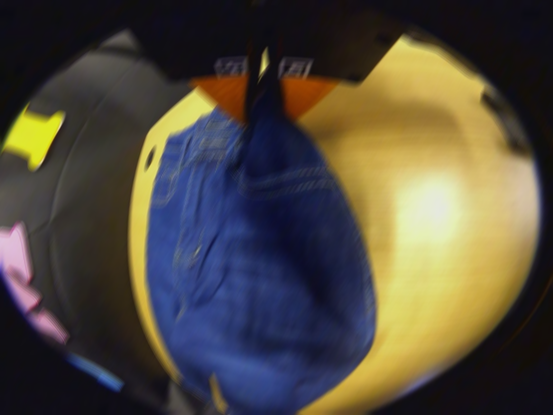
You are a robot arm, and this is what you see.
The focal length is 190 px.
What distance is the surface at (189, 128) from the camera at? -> Approximately 22 centimetres.
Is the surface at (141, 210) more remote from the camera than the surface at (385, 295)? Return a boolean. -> True
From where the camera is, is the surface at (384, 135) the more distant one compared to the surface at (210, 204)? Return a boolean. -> False
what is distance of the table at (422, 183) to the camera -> Approximately 8 centimetres.
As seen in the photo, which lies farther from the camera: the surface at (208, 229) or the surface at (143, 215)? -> The surface at (143, 215).
